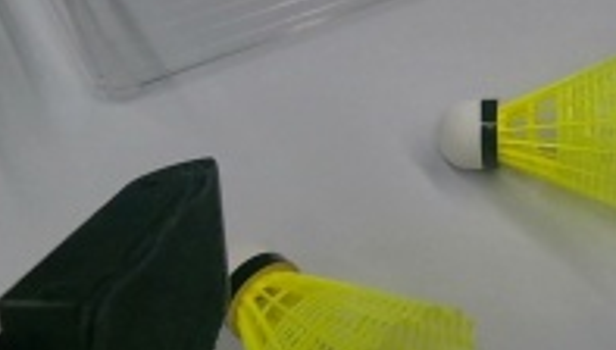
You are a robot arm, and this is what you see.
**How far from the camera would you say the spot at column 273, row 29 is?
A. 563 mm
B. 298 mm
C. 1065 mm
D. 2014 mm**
B

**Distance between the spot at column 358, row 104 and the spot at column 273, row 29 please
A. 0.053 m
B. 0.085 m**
A

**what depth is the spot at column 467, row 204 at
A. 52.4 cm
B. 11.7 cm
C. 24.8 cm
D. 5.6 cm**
C

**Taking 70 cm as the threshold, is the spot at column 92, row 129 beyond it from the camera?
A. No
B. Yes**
A

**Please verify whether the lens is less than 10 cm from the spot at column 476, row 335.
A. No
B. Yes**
A

